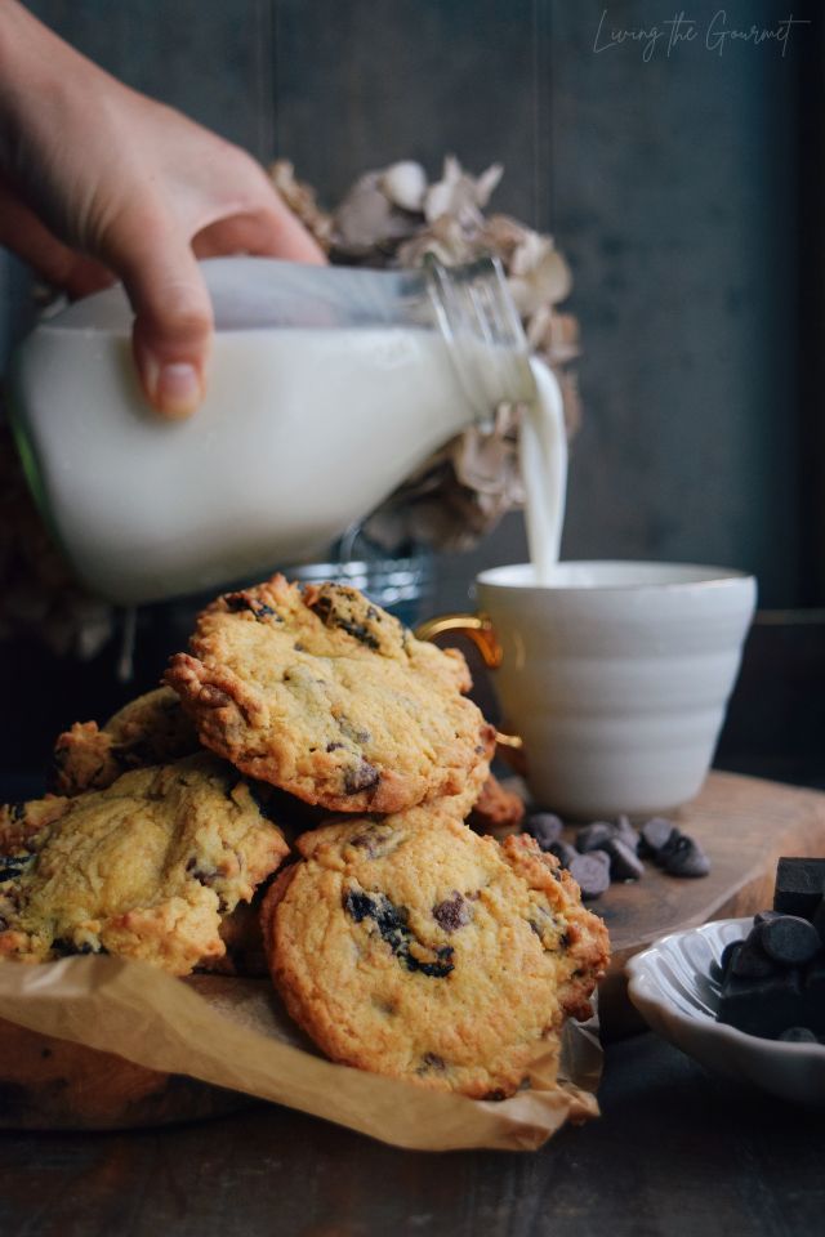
Let me check the distance from the chocolate chunk seen at (398, 933) to the white ceramic mug seen at (614, 675).

0.183 m.

From this vantage point, how far off is the white ceramic mug?

0.634 m.

Give me the range from the camera to the chocolate chunk seen at (398, 933).

0.474 m.

Estimate the camera's range to the glass milk jug.

0.602 m.

Estimate how far from the lens the gold mug handle is.

0.656 m.

Tell me the distance between the spot at (304, 683) and the gold mug handle seen at (487, 653).

0.160 m.

At what distance from the camera does the spot at (160, 924) appear?

0.466 m.

Which one is less deep in the scene, the spot at (304, 683) or the spot at (569, 659)?

The spot at (304, 683).

